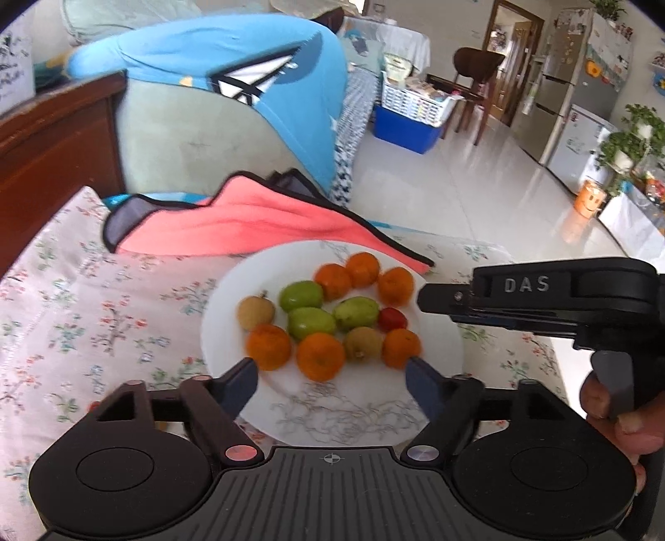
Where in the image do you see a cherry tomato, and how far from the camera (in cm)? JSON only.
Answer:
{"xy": [391, 319], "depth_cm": 24.3}

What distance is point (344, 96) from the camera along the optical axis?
0.318 metres

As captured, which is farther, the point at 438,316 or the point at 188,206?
the point at 188,206

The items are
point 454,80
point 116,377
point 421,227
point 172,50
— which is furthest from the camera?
point 454,80

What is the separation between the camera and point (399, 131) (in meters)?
1.552

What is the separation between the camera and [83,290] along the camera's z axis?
0.760ft

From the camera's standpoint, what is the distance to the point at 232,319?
0.229m

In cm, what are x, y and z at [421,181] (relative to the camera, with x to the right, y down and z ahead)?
(40.1, -48.5, 131.7)

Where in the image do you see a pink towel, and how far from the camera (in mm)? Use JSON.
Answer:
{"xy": [250, 225], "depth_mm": 299}

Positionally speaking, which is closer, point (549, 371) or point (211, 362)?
point (211, 362)

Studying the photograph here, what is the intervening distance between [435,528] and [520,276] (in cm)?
10.4

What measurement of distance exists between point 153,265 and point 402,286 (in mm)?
237

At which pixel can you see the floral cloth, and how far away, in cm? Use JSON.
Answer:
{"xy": [84, 313], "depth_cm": 21.3}

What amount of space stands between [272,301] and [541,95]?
11.264ft

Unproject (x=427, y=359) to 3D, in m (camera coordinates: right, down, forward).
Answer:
(0.073, 0.055, 0.231)

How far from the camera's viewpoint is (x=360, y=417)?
0.190m

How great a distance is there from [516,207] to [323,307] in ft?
5.078

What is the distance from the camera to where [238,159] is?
350mm

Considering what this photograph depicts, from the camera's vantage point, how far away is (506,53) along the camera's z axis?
9.908 feet

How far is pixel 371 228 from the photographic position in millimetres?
326

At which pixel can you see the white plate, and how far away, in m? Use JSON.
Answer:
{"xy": [217, 333], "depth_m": 0.215}
